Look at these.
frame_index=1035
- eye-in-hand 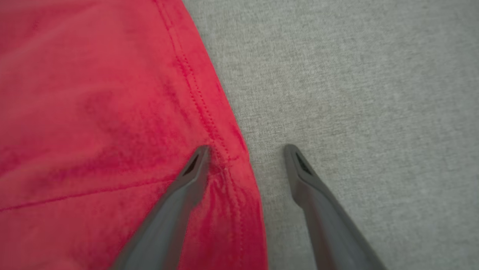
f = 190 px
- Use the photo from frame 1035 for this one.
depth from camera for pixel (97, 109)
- About 10.4cm from the camera.
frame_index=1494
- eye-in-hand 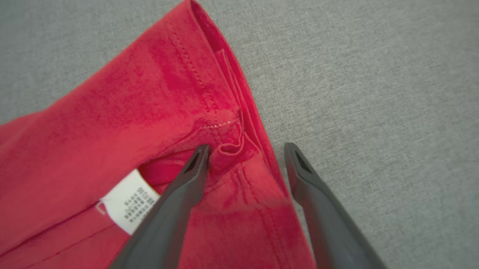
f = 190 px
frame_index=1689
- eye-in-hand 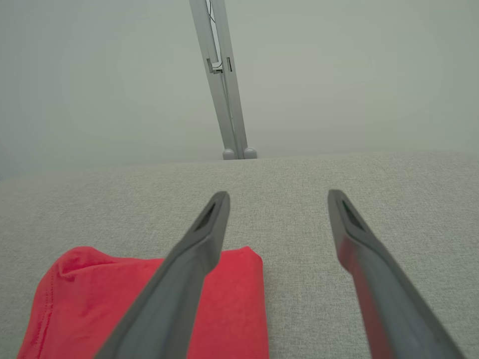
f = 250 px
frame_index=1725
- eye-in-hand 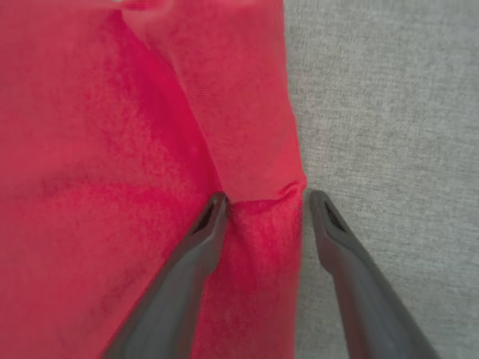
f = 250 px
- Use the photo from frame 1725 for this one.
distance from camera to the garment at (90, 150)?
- About 11.6cm.
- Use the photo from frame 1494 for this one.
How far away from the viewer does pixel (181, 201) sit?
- I'd say 7.2cm.
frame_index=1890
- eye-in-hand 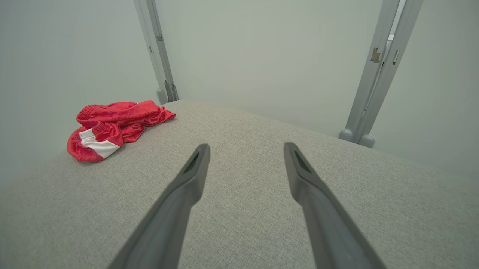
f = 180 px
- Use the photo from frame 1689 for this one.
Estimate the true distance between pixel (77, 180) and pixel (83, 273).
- That's roughly 32.7cm.
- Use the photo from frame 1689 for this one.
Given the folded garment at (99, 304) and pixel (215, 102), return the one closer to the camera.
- The folded garment at (99, 304) is closest.
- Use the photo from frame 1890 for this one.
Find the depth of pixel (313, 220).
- Looks like 6.8cm.
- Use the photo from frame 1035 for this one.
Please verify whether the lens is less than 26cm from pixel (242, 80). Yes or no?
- yes
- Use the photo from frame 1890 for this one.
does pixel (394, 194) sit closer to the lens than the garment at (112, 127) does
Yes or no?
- yes
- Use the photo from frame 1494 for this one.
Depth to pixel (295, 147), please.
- About 9.8cm from the camera.
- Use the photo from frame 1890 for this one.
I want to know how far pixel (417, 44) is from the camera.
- About 42.8cm from the camera.
